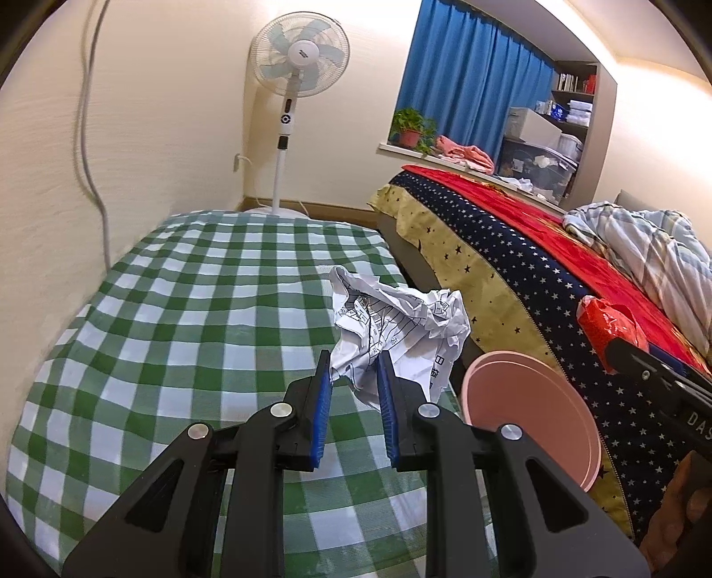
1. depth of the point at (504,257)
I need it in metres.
0.50
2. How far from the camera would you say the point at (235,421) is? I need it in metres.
0.20
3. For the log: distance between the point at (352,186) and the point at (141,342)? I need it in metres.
1.50
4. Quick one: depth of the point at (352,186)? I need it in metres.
1.54
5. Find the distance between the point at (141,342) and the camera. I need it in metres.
0.22
